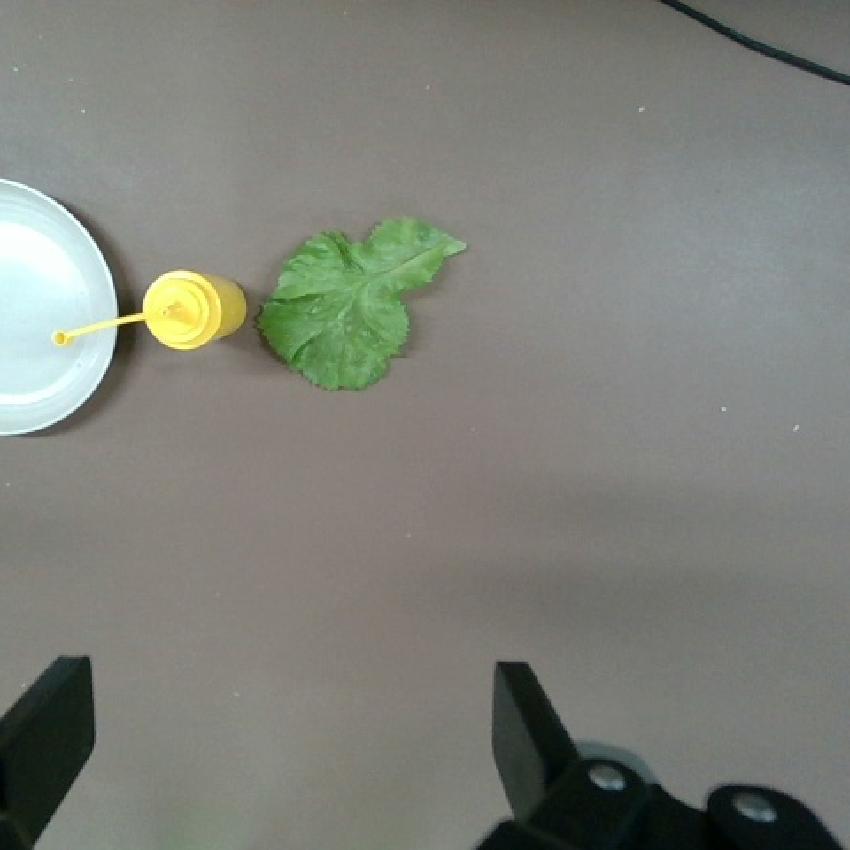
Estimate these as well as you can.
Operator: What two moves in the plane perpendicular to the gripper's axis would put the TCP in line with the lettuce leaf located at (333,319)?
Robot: 0.6 cm right and 10.1 cm up.
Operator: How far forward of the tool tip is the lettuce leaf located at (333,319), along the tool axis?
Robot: 39.3 cm forward.
